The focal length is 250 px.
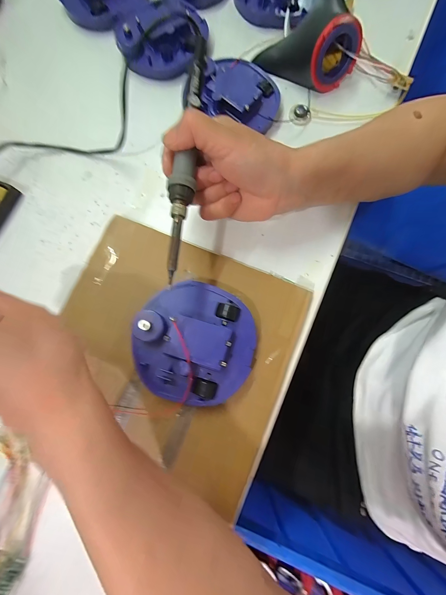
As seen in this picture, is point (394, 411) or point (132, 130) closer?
point (394, 411)

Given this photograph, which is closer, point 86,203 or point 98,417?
point 98,417

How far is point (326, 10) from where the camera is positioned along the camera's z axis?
0.26 meters

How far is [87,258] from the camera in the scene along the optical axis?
26.1 cm

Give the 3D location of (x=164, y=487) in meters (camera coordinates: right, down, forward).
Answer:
(-0.036, 0.117, 0.152)

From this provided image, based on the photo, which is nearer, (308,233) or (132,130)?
(308,233)

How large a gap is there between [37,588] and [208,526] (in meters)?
0.19

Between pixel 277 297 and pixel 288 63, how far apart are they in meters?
0.28

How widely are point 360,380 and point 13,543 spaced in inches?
14.77

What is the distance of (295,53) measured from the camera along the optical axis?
0.28 m

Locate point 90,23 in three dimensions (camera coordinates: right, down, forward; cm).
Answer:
(-16.9, -34.8, 31.3)

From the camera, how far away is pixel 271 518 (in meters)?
0.40

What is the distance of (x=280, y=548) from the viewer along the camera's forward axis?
33.3 cm

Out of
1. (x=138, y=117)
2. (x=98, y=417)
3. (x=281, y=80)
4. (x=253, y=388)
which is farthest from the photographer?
(x=138, y=117)

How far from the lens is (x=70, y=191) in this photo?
0.28 meters

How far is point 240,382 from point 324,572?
0.33 metres

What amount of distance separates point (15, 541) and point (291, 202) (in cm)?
37.4

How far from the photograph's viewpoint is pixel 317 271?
264 millimetres

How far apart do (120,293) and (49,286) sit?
76 mm

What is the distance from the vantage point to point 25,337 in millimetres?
144

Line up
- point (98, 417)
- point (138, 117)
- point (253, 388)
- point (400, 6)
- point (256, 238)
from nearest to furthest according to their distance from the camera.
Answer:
point (98, 417), point (253, 388), point (256, 238), point (138, 117), point (400, 6)

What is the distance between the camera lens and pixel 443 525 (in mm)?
153

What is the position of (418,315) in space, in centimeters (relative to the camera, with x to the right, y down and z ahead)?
(25.4, 2.4, 32.1)
